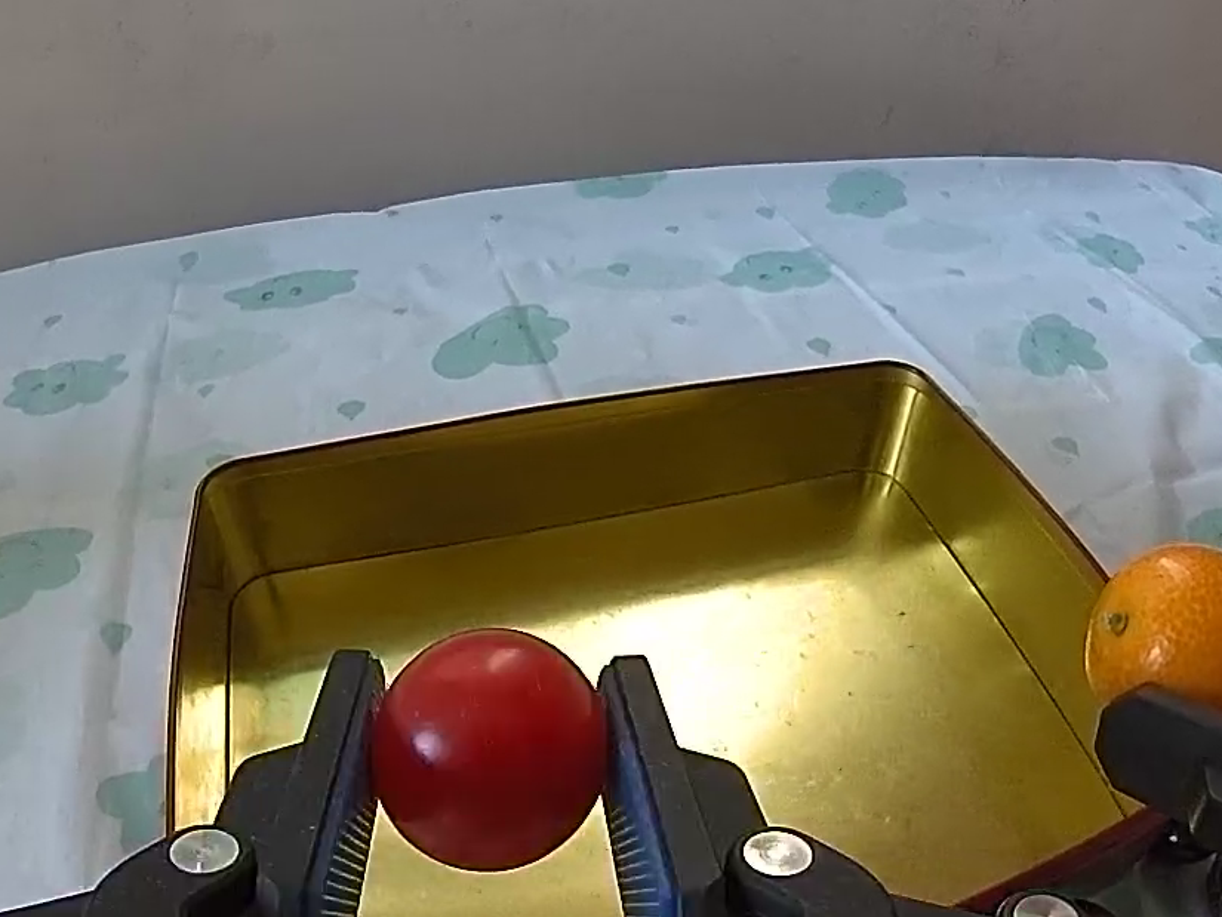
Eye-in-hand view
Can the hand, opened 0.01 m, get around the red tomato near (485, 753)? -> nope
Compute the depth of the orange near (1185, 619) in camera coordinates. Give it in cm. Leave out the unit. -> 11.2
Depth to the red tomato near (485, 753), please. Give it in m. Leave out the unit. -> 0.100
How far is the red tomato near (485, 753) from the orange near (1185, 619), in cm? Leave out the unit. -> 11.2
